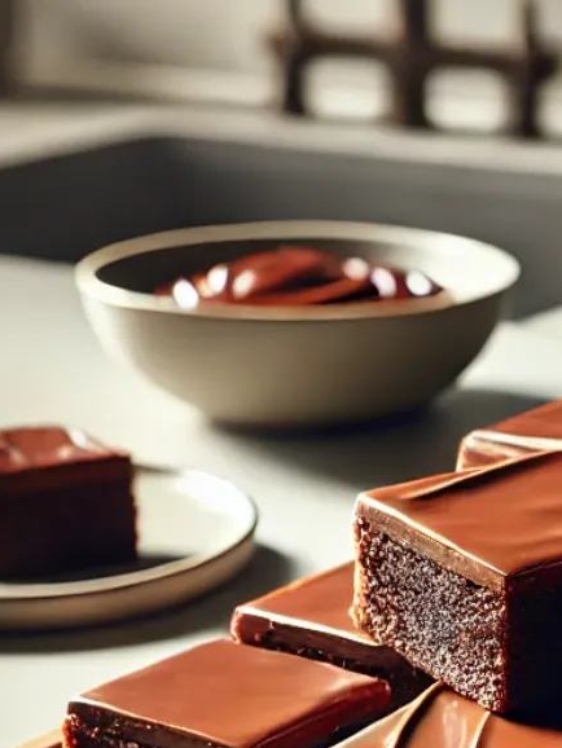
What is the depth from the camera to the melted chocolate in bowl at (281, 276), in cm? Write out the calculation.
Opposite edges: (155, 292), (440, 287)
Physical size parallel to the image plane ~ 9.4 cm
Apparent size = sqrt((440 - 155)**2 + (292 - 287)**2) = 285 px
Focal length ~ 3770 px
Distance from the camera = focal length * physical size / apparent size = 3770 * 9.4 / 285 = 124.3 cm
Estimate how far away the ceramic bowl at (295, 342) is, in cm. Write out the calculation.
Opposite edges: (73, 278), (518, 278)
Physical size parallel to the image plane ~ 14.5 cm
Apparent size = 518 - 73 = 445 px
Distance from the camera = focal length * physical size / apparent size = 3770 * 14.5 / 445 = 122.8 cm
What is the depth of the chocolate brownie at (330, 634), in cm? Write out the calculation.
Opposite edges: (304, 577), (393, 709)
Physical size parallel to the image plane ~ 4.2 cm
Apparent size = sqrt((393 - 304)**2 + (709 - 577)**2) = 159 px
Distance from the camera = focal length * physical size / apparent size = 3770 * 4.2 / 159 = 99.6 cm
